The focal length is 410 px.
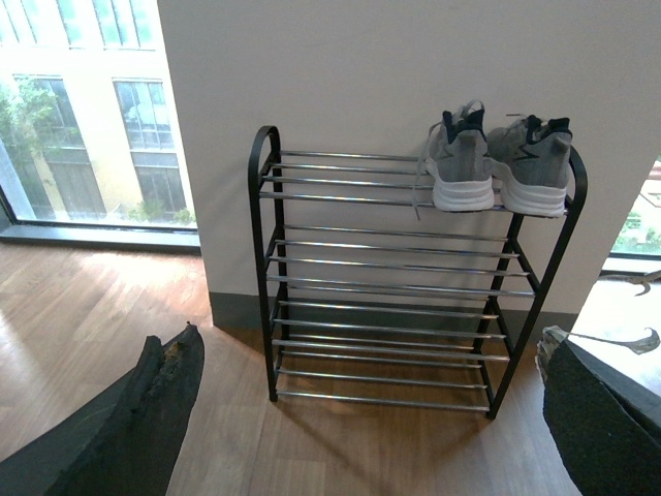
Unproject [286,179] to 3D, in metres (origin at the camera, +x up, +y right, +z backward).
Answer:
(0.126, -0.074, -0.700)

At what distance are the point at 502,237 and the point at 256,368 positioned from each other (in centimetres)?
60.7

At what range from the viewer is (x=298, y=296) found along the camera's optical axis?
961mm

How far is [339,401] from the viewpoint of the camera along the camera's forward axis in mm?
878

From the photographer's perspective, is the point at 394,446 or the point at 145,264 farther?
the point at 145,264

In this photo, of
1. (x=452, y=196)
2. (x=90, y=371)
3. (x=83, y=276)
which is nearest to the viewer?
(x=452, y=196)

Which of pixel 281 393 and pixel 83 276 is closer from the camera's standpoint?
pixel 281 393

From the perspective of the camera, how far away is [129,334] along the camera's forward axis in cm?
105.4

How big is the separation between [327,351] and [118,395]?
917 mm

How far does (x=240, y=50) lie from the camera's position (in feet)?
2.210

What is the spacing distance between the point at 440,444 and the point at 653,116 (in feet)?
2.291

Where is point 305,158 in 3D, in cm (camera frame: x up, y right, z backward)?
(17.4, -4.6, -75.3)

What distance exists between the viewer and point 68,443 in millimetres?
63

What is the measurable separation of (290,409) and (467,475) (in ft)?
1.193

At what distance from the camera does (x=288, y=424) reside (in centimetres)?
83.6

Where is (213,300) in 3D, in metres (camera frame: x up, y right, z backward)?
(-0.113, -0.285, -1.004)

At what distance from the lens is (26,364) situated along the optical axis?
3.170ft

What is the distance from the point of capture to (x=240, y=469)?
76.1 cm

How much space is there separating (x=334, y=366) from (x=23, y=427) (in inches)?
25.58

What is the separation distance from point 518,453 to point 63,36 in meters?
1.481

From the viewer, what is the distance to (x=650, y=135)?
699 mm

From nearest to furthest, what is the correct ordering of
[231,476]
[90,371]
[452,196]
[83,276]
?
[452,196]
[231,476]
[90,371]
[83,276]
